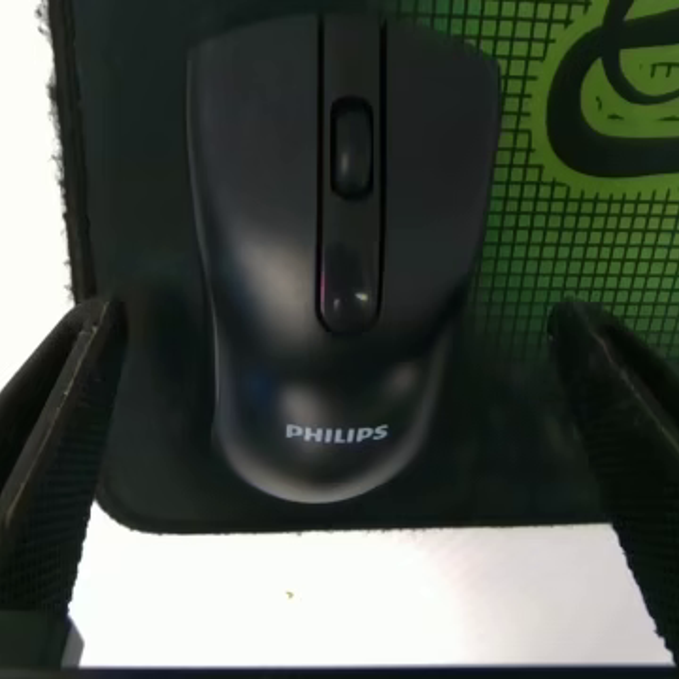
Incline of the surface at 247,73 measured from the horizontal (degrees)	21 degrees
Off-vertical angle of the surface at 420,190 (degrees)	75 degrees
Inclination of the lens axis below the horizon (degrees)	67 degrees
